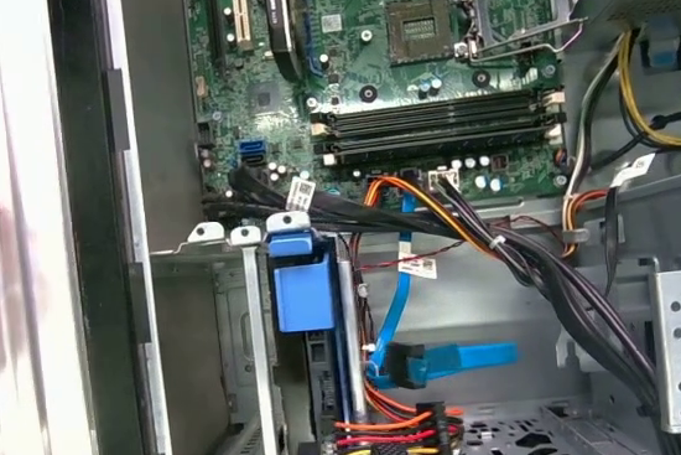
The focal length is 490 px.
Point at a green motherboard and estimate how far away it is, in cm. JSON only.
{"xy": [378, 36], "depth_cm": 32.9}
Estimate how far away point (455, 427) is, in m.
0.211
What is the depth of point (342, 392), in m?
0.206
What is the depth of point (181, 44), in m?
0.328
